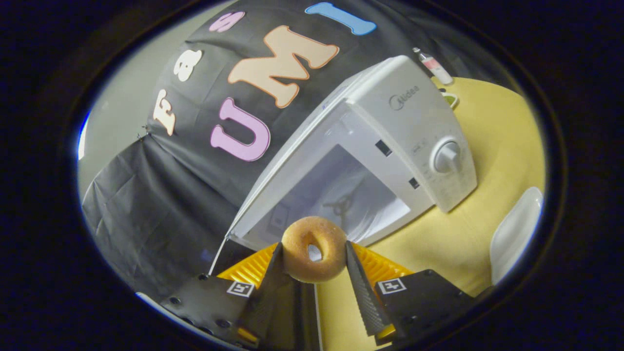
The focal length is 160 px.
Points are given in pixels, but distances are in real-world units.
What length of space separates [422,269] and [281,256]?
21.3 centimetres

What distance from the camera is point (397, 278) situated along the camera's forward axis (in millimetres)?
62

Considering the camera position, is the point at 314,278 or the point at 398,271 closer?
the point at 398,271

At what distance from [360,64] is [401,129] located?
495mm

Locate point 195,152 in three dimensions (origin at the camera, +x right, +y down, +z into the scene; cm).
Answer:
(-60.1, -15.1, 62.2)

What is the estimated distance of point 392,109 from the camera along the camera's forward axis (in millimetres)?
106

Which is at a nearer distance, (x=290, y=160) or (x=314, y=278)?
(x=314, y=278)

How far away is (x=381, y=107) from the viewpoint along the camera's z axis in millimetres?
107

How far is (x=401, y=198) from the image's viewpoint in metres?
0.202

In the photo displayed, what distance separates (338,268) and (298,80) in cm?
59.4

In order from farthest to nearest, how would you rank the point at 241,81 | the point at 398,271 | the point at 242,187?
the point at 242,187 > the point at 241,81 > the point at 398,271

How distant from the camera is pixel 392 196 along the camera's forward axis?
25.5 centimetres

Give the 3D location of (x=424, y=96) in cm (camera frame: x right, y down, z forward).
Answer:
(9.7, -8.2, 9.1)

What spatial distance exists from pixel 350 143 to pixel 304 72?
47.2cm

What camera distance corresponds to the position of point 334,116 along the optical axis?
5.54 inches

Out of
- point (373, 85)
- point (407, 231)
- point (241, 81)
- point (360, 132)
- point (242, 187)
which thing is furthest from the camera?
point (242, 187)

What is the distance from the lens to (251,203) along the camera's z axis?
20.1 cm

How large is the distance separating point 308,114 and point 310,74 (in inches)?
6.88

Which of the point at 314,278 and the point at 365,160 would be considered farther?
the point at 365,160

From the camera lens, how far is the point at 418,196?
0.639ft

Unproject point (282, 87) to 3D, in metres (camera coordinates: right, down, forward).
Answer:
(-0.111, -0.377, 0.470)

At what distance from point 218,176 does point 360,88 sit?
0.777m

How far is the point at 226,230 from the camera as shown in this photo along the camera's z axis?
0.823 m
